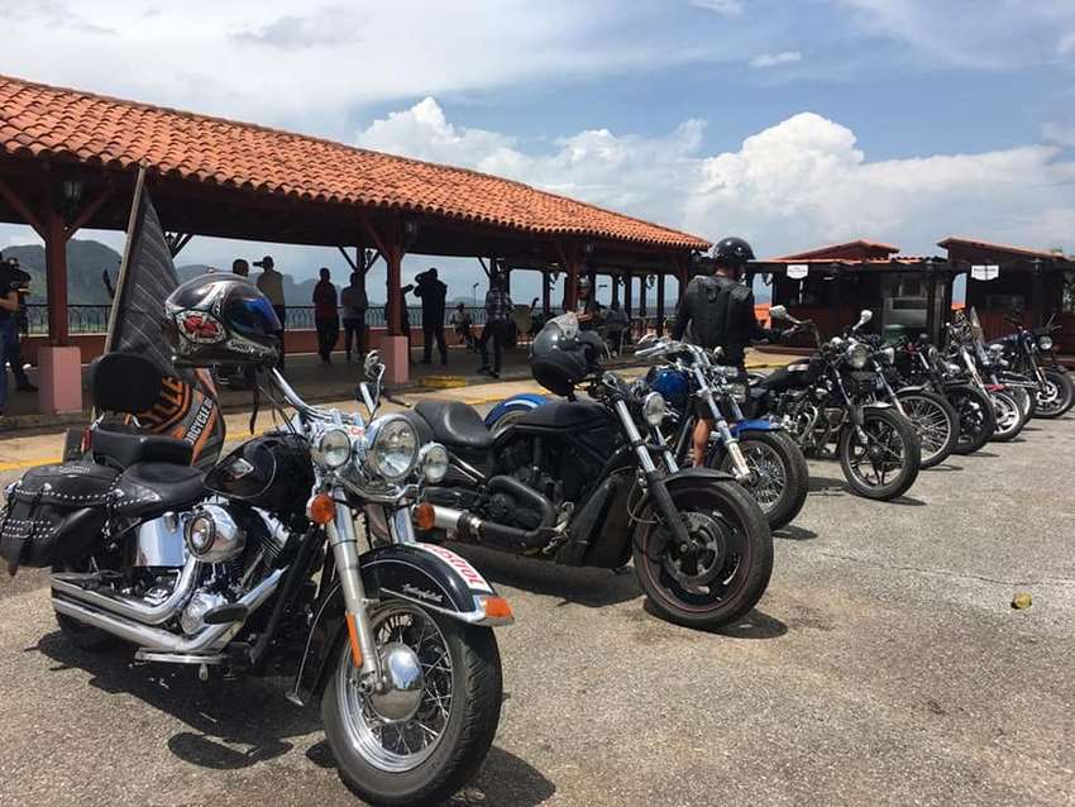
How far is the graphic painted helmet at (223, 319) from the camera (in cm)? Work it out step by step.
Edge pixels: (166, 320), (280, 321)
True span ≈ 35.1 cm
Span in the image = √((280 - 166)² + (321 - 320)²) = 114 px
Focal length ≈ 860 px
Depth = focal length × true span / span in the image = 860 × 35.1 / 114 = 264.8 cm
